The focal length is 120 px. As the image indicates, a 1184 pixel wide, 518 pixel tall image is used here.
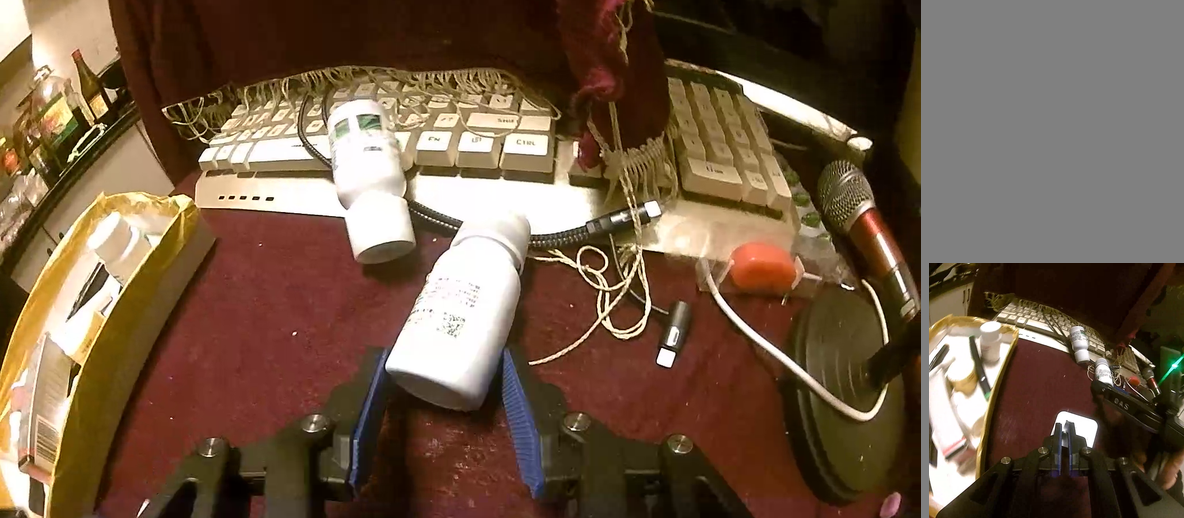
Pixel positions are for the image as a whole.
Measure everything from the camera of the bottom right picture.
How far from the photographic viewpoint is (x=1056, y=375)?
207 millimetres

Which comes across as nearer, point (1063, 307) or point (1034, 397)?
point (1034, 397)

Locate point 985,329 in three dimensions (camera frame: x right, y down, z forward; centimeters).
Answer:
(-9.3, -7.9, 12.2)

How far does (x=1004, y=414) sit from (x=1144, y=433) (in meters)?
0.202

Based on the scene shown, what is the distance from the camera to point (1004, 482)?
0.048 meters

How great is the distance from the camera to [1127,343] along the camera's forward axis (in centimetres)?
25.9

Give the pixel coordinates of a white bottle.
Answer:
[989,343]

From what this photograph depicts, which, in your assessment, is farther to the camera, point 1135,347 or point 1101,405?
point 1135,347

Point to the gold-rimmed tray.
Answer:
(997,379)

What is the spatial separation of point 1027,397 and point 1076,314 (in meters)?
0.260

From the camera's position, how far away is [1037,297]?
246 mm

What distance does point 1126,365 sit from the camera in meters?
0.295

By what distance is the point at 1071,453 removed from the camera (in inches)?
3.09

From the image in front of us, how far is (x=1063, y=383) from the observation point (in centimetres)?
20.4

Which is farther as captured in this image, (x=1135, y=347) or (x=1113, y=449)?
(x=1135, y=347)

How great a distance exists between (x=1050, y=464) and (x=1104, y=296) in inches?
13.41

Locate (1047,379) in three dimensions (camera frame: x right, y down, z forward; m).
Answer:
(-0.015, -0.019, 0.198)

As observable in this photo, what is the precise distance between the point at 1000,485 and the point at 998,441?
90 mm

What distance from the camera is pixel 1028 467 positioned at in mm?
61

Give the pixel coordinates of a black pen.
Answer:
[978,365]

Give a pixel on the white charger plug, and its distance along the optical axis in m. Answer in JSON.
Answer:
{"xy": [1082, 425], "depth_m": 0.145}
